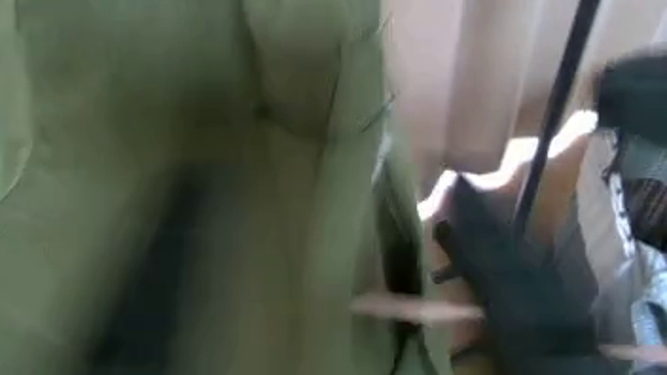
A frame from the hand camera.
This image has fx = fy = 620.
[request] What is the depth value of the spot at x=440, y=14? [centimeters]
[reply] approx. 99.5 centimeters
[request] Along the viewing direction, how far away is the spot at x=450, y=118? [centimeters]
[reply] approx. 119.7 centimeters
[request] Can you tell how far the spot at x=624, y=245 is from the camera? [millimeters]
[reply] approx. 793 millimeters
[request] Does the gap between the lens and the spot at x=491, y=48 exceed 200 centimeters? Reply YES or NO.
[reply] NO
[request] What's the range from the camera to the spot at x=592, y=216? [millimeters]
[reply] approx. 920 millimeters
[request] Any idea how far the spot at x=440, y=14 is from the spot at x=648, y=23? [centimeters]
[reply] approx. 54.5 centimeters
